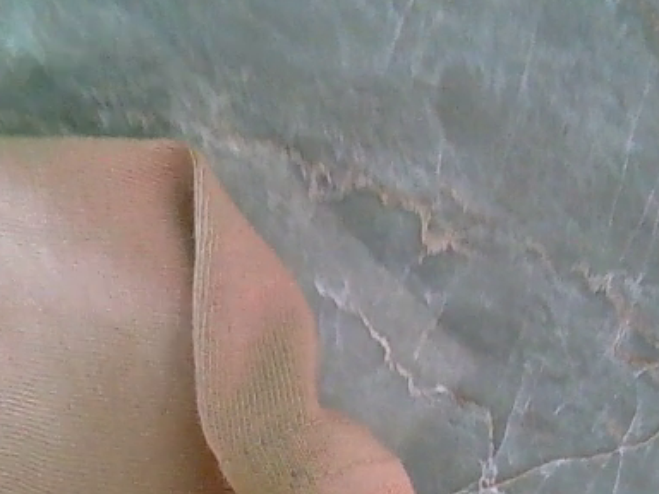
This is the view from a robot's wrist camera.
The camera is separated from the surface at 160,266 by 4 in.
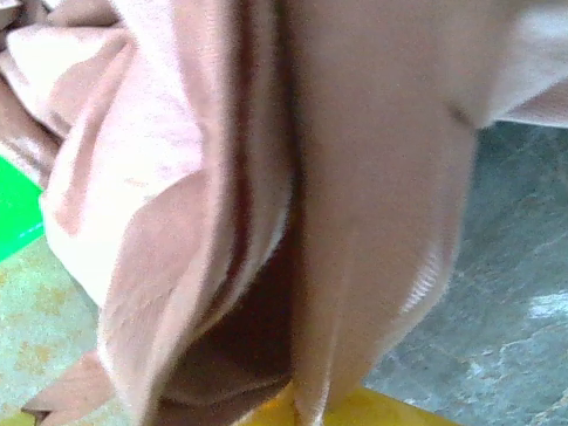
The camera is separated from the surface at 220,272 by 3 in.
